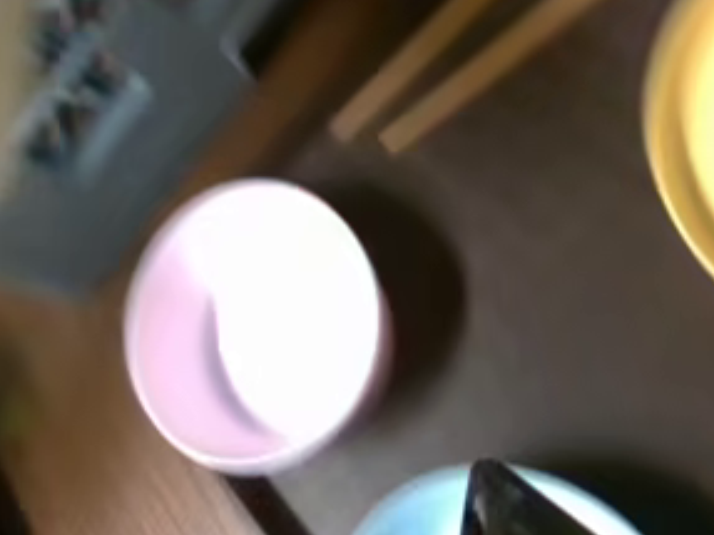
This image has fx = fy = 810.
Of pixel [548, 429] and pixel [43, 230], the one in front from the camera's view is pixel [548, 429].
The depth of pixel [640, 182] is 33.4 centimetres.
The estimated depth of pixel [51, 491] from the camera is 41.5 centimetres.
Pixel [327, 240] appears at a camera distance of 34.7 centimetres.
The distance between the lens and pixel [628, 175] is 33.7 centimetres.
